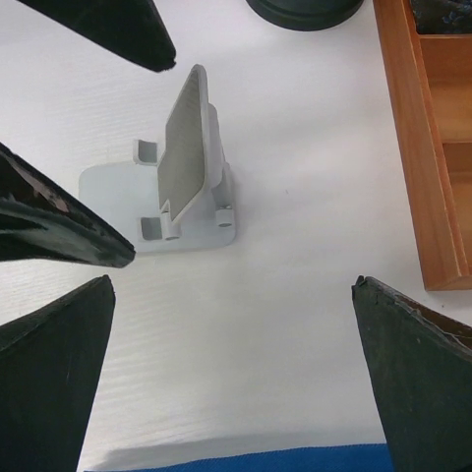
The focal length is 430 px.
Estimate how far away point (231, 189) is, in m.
0.315
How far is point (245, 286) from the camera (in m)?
0.294
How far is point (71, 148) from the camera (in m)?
0.326
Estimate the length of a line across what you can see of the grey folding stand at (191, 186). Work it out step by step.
Actual size ≈ 8.5 cm
Edges: (149, 141), (235, 232)
Apparent size = sqrt((235 - 149)^2 + (232 - 141)^2) = 125 px
